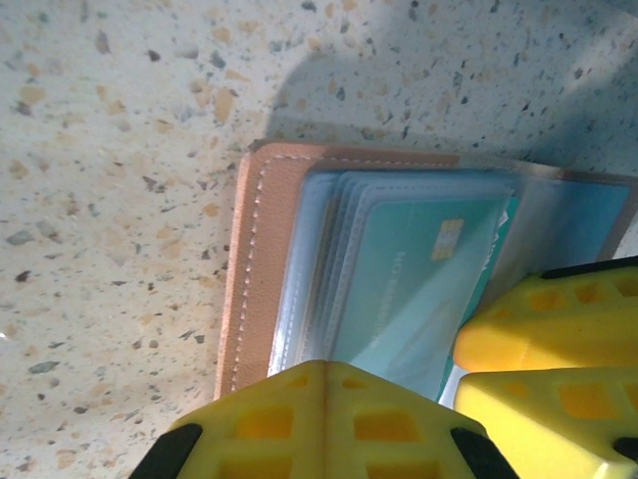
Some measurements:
<question>distance from camera to the surface at x=555, y=169?
A. 0.25 metres B. 0.13 metres</question>
<answer>B</answer>
<question>What is the depth value of the surface at x=337, y=190?
A. 0.08 metres B. 0.17 metres</question>
<answer>A</answer>
<question>Which is the more distant of the surface at x=86, y=370 and the surface at x=369, y=352?
A. the surface at x=86, y=370 B. the surface at x=369, y=352</question>
<answer>B</answer>
<question>Is the surface at x=310, y=382 less than 0.16 metres away from where the picture was taken?
A. Yes B. No</question>
<answer>A</answer>
<question>How much distance separates the camera from the surface at x=196, y=257?
A. 0.13 metres B. 0.05 metres C. 0.08 metres</question>
<answer>C</answer>
<question>Does the surface at x=216, y=353 lie beyond 0.2 metres of the camera?
A. Yes B. No</question>
<answer>B</answer>
<question>In three-dimensional space, how far apart are the surface at x=86, y=370 and the surface at x=196, y=257?
A. 0.06 metres B. 0.02 metres C. 0.01 metres D. 0.03 metres</question>
<answer>D</answer>
<question>How much is the distance from the surface at x=337, y=190 to the surface at x=216, y=353?
A. 0.01 metres B. 0.03 metres C. 0.02 metres D. 0.05 metres</question>
<answer>D</answer>
